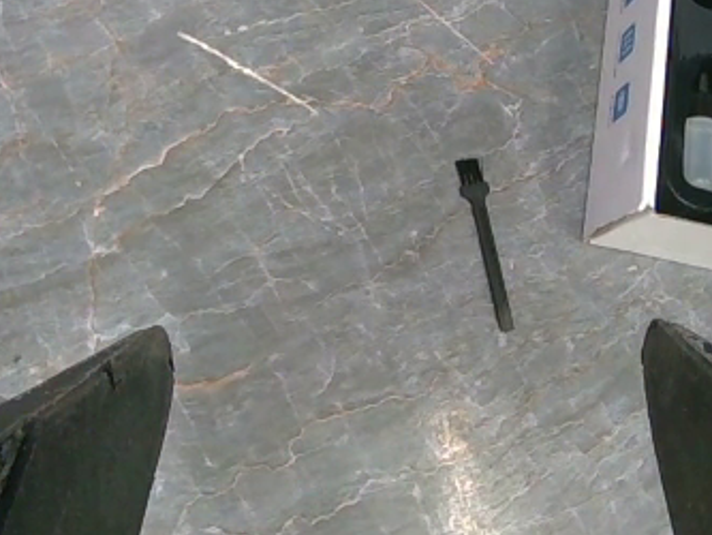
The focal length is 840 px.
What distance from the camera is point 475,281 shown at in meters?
0.373

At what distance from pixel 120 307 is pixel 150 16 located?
5.05 inches

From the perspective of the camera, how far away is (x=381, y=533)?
34.7cm

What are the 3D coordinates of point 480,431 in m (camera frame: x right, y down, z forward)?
(0.054, 0.071, 0.361)

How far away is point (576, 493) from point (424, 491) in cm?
6.9

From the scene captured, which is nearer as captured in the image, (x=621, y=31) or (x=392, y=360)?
(x=392, y=360)

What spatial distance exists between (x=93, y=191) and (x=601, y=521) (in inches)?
10.19

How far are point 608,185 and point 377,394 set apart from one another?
137mm

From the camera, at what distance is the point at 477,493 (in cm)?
35.6

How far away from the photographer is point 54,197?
1.147 feet

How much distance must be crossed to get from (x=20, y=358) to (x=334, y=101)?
169mm

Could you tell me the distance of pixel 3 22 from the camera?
1.177 ft

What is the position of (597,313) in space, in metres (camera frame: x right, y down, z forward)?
(0.111, 0.021, 0.380)

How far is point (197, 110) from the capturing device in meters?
0.366

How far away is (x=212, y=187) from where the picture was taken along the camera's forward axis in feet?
1.185

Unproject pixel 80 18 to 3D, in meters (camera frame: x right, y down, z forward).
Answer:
(-0.118, -0.107, 0.364)

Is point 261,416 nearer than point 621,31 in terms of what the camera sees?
Yes

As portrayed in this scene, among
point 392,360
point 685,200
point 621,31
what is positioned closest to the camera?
point 685,200

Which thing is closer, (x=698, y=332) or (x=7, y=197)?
(x=7, y=197)

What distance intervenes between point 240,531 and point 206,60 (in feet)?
0.652

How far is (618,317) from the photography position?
1.251 feet

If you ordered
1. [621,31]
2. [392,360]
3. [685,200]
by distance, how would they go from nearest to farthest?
1. [685,200]
2. [392,360]
3. [621,31]

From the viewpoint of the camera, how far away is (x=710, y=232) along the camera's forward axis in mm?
339
